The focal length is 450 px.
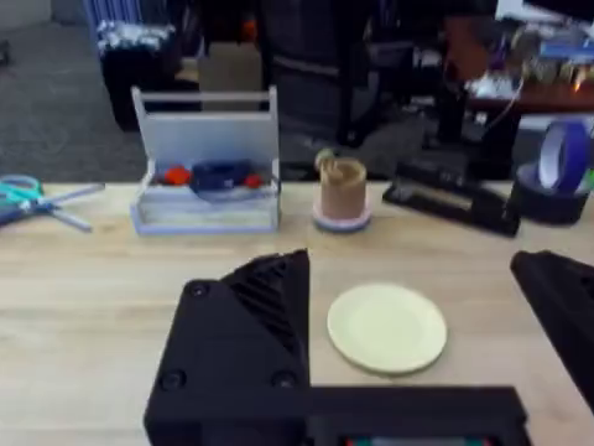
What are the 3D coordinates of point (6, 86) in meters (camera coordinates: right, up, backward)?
(-2.612, 1.232, -4.147)

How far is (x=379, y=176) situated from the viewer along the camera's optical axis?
2.40 m

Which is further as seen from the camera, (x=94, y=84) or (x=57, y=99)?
(x=94, y=84)

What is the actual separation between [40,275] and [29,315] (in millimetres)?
66

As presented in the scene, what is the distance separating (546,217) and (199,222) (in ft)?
1.50

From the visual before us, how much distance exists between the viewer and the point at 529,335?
0.43 meters

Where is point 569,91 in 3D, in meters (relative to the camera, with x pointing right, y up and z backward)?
(0.879, 0.424, -1.430)

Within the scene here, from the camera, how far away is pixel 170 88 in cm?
319.9

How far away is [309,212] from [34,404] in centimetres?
38.2

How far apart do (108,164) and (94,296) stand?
2515 mm

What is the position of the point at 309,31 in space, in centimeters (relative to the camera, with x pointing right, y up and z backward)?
(5.3, 76.5, -181.1)

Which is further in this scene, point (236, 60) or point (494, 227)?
point (236, 60)

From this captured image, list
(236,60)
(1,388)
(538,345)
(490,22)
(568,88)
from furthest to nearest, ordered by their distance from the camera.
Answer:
1. (236,60)
2. (490,22)
3. (568,88)
4. (538,345)
5. (1,388)

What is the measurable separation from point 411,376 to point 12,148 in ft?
10.86

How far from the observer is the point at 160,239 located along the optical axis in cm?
57.9

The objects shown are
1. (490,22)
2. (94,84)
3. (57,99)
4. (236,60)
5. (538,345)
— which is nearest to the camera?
(538,345)

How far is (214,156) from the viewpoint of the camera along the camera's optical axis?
0.64 m

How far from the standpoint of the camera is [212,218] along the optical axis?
60.2 cm

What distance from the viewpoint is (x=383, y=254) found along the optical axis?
549 mm

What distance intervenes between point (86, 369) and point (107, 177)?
2.43 m

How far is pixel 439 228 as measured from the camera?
1.949 feet

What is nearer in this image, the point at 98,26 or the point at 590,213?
the point at 590,213

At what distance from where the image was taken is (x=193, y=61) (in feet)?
11.41
